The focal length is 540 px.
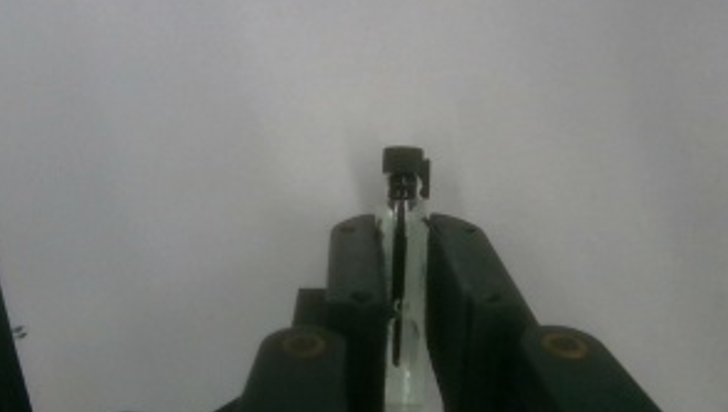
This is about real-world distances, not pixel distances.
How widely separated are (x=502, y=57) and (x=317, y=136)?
46 millimetres

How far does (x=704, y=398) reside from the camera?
0.395ft

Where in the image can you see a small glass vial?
(403, 297)

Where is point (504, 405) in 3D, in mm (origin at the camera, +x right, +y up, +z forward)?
(19, -27, 72)

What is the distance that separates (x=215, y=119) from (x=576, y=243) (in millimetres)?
87

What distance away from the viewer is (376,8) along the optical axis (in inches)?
4.96

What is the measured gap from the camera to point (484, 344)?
0.071m

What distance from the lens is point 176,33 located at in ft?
0.414

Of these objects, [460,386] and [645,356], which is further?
[645,356]

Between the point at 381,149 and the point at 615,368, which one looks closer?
the point at 615,368

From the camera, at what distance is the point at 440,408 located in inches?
4.67

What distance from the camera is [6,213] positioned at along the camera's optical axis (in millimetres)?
124

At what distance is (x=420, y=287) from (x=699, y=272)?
0.074 metres

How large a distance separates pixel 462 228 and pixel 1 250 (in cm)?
10.8

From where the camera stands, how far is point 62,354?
0.402 ft

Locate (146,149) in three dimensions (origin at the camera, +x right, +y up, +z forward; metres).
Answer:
(-0.051, 0.013, 0.125)

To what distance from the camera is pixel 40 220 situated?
124 millimetres
